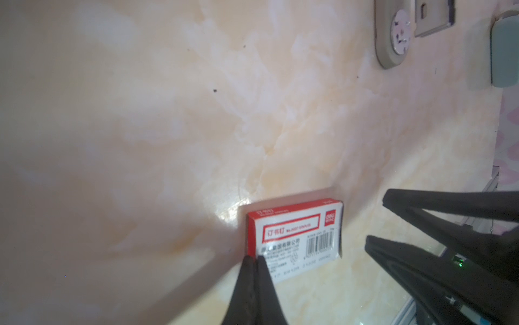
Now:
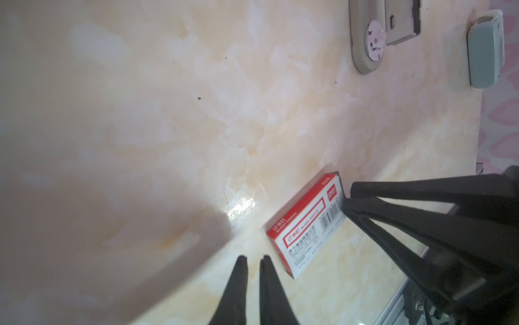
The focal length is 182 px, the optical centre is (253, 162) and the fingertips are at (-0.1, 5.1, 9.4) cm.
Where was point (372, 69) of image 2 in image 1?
[396, 64]
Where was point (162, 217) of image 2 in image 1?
[173, 221]
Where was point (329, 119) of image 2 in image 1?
[350, 116]
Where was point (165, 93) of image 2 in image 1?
[179, 83]
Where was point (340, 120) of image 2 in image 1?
[360, 117]
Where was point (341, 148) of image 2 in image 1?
[360, 148]
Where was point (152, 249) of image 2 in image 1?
[162, 255]
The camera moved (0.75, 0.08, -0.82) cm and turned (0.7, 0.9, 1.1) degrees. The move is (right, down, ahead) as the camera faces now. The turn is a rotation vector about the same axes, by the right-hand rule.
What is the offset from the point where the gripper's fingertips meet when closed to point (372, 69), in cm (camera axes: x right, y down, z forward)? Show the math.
Same point in image 1: (396, 64)
Lens distortion: small
With the camera's turn undone = (396, 64) rotated by (-0.7, -0.9, -1.1) degrees = (389, 65)
Shift in x = 389 − 372 = 17 px
Pixels from centre = 389 − 253 = 136 px
Depth = (focal length × move right − pixels from centre × move ahead) / shift = (182 × 0.75 − 136 × (-0.82)) / 17 = (136.5 − (-111.52)) / 17 = 248.02 / 17 = 14.6 cm
Right of the camera ≈ 9.7 cm
Down from the camera ≈ -7.0 cm
Offset = (right, down, depth) − fingertips = (9.7, -7.0, 14.6) − (-0.1, 5.1, 9.4) = (9.8, -12.1, 5.2) cm
Is that point where the fingertips would close? no
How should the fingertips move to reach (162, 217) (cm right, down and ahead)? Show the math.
Same point in image 1: (173, 221)
Lens distortion: small
With the camera's turn undone = (173, 221) rotated by (-0.7, -0.9, -1.1) degrees = (170, 225)
Shift in x = 170 − 162 = 8 px, too small to triangulate
Estimated depth ≈ 8.5 cm
Right of the camera ≈ -4.2 cm
Down from the camera ≈ 2.4 cm
Offset = (right, down, depth) − fingertips = (-4.2, 2.4, 8.5) − (-0.1, 5.1, 9.4) = (-4.1, -2.7, -0.9) cm
Is that point where the fingertips would close? no
